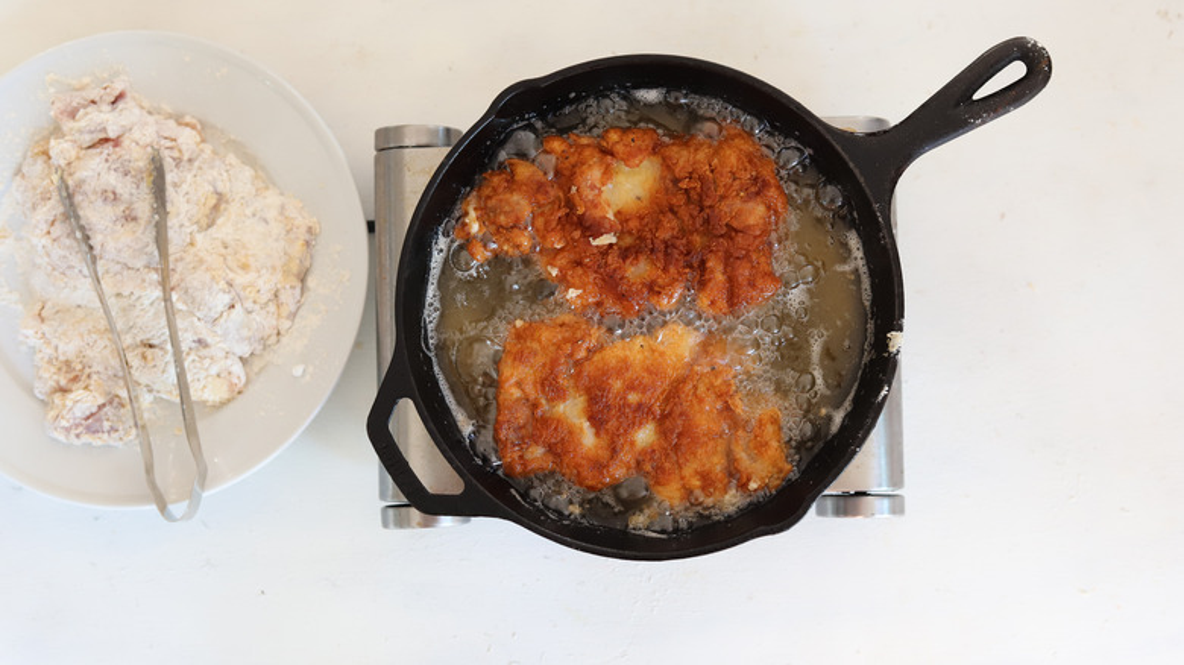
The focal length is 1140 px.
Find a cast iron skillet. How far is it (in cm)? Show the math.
Position in the image: (787, 117)
Edge pixels: (380, 457), (1048, 56)
Size in the image = sqrt((1048 - 380)^2 + (457 - 56)^2) = 779 px
Physical size ≈ 44.8 cm
Distance from the camera = focal length * physical size / size in the image = 1140 * 44.8 / 779 = 65.6 cm
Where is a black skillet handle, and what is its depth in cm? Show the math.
Position in the image: (949, 113)
Edge pixels: (859, 169), (1048, 52)
Size in the image = sqrt((1048 - 859)^2 + (169 - 52)^2) = 222 px
Physical size ≈ 12.1 cm
Distance from the camera = focal length * physical size / size in the image = 1140 * 12.1 / 222 = 62.1 cm
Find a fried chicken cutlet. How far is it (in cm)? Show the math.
Position in the image: (638, 219)
Edge pixels: (462, 210), (780, 222)
Size in the image = sqrt((780 - 462)^2 + (222 - 210)^2) = 318 px
Physical size ≈ 19.0 cm
Distance from the camera = focal length * physical size / size in the image = 1140 * 19.0 / 318 = 68.1 cm
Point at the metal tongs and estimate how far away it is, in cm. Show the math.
Position in the image: (172, 339)
Edge pixels: (154, 148), (184, 518)
Size in the image = sqrt((184 - 154)^2 + (518 - 148)^2) = 371 px
Physical size ≈ 23.8 cm
Distance from the camera = focal length * physical size / size in the image = 1140 * 23.8 / 371 = 73.1 cm
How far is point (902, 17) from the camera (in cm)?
79.9
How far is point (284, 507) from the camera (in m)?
0.79
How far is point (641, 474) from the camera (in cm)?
68.3
